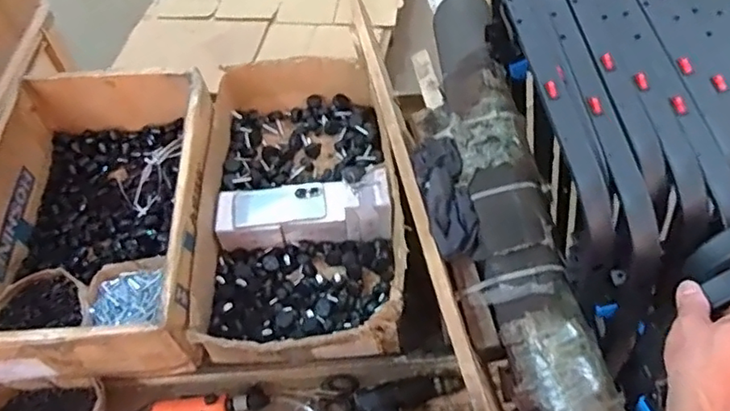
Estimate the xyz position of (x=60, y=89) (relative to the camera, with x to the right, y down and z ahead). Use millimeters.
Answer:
(-584, -223, 1105)

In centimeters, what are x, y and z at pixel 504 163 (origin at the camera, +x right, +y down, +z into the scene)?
(22.1, -6.6, 91.7)

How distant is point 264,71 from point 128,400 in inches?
25.89

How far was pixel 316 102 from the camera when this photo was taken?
1.228 meters

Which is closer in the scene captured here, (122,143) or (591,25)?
(591,25)

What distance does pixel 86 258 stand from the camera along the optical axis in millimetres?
1046

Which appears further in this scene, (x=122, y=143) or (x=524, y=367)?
(x=122, y=143)

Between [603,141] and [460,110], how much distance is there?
330mm

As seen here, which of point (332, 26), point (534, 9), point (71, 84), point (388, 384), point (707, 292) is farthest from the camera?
point (332, 26)

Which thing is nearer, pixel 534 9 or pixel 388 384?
pixel 534 9

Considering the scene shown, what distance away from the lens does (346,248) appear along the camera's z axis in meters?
1.047

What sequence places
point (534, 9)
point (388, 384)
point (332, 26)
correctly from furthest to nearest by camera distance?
1. point (332, 26)
2. point (388, 384)
3. point (534, 9)

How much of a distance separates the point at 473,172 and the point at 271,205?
36.5 centimetres

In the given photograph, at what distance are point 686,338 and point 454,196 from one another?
415 mm

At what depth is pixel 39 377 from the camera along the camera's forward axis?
90.1cm

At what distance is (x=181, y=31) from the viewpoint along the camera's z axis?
7.809 feet

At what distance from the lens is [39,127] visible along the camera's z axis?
3.550 feet

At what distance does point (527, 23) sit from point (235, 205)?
57.2 centimetres

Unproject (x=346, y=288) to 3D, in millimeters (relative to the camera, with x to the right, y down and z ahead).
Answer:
(-32, 141, 982)

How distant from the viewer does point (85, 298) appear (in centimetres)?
95.1

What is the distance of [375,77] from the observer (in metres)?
1.088

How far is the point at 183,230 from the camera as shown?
897 mm

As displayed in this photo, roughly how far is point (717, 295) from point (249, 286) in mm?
689
